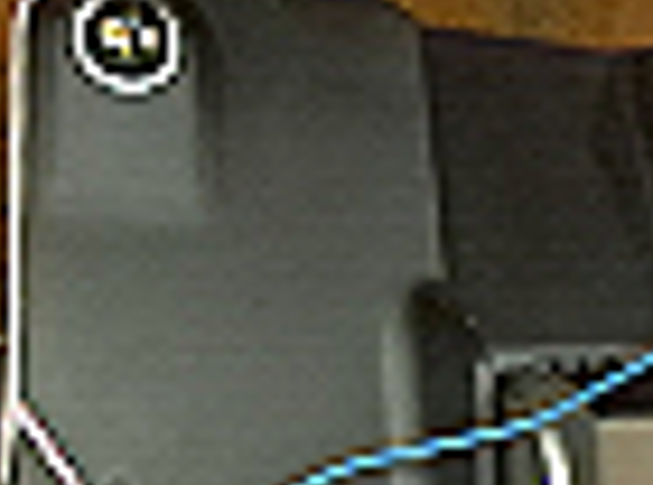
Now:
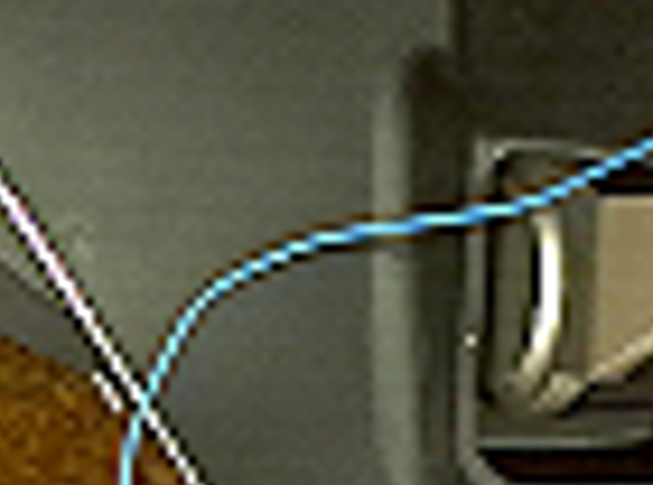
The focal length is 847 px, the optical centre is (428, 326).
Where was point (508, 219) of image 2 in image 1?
[511, 441]
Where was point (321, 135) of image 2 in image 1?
[334, 368]
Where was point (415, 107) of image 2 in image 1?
[415, 334]
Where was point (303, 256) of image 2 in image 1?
out of view
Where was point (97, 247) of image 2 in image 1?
out of view
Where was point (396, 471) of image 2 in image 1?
out of view
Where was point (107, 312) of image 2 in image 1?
out of view
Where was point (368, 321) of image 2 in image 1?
out of view
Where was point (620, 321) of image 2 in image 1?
out of view
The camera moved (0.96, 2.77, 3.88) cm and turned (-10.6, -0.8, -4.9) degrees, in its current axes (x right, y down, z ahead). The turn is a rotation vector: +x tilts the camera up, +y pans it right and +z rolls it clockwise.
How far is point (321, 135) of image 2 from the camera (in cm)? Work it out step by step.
Match in image 1: (334, 368)
Lens distortion: small
Corrected for the turn = (334, 368) rotated by (10.6, 0.8, 4.9) degrees = (349, 203)
Parallax in y = 203 − 135 = 68 px
Pixels from centre = 203 − 326 = -123 px
Depth = (focal length × move down − pixels from centre × move ahead) ÷ parallax = (847 × 2.77 − (-123) × 3.88) ÷ 68 = (2346.19 − (-477.24)) ÷ 68 = 2823.43 ÷ 68 = 41.5 cm
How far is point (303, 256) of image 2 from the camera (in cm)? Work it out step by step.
Match in image 1: out of view, so can't triangulate
Estimated depth ≈ 39.5 cm
